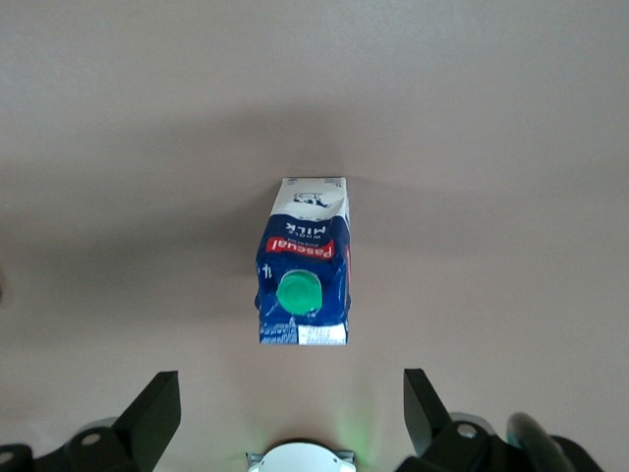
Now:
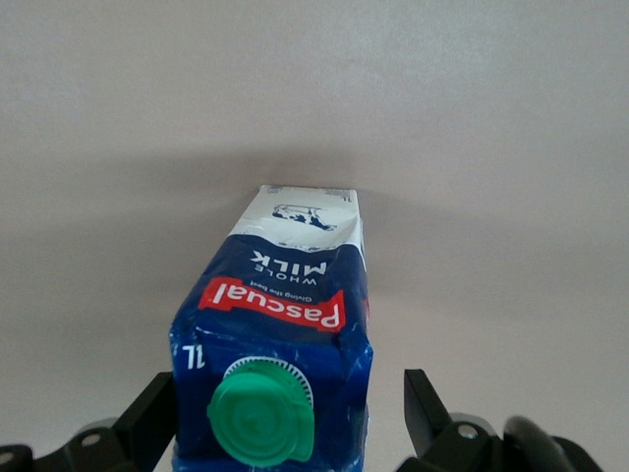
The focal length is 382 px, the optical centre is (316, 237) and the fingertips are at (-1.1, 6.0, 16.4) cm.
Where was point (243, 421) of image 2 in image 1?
[292, 296]
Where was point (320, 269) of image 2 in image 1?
[322, 230]
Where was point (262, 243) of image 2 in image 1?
[290, 218]
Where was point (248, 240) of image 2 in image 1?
[282, 217]
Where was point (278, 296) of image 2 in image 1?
[302, 244]
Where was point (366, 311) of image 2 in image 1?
[347, 250]
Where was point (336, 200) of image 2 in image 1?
[331, 186]
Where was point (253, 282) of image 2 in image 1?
[288, 239]
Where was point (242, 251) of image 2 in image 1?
[280, 223]
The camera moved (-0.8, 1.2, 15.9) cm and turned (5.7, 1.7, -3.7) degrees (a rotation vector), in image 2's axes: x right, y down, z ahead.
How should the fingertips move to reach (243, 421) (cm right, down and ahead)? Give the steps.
In image 1: (292, 296)
Lens distortion: small
With the camera's turn undone = (292, 296) rotated by (-5.7, -1.7, 3.7) degrees = (275, 334)
Shift in y = 334 − 421 = -87 px
Pixels from centre = 334 − 237 = 97 px
Depth = (focal length × move down − pixels from centre × move ahead) / shift = (382 × 1.2 − 97 × 15.9) / (-87) = (458.4 − 1542.3) / (-87) = -1083.9 / (-87) = 12.5 cm
Right of the camera = (x − centre x) × depth / focal length = (243 − 316) × 12.5 / 382 = -2.4 cm
Down from the camera = (y − centre y) × depth / focal length = (421 − 237) × 12.5 / 382 = 6.0 cm
From the fingertips = (right, down, depth) − fingertips = (-2.4, 6.0, 12.5) − (-1.1, 6.0, 16.4) = (-1.3, 0.0, -3.9) cm
Between the fingers? maybe
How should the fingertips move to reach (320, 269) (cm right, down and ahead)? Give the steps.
In image 1: (322, 230)
Lens distortion: small, but there's too little parallax to triangulate reliably
Depth by eye ≈ 17.6 cm
Right of the camera = (x − centre x) × depth / focal length = (320 − 316) × 17.6 / 382 = 0.2 cm
Down from the camera = (y − centre y) × depth / focal length = (269 − 237) × 17.6 / 382 = 1.5 cm
From the fingertips = (right, down, depth) − fingertips = (0.2, 1.5, 17.6) − (-1.1, 6.0, 16.4) = (1.3, -4.5, 1.2) cm
Between the fingers? no
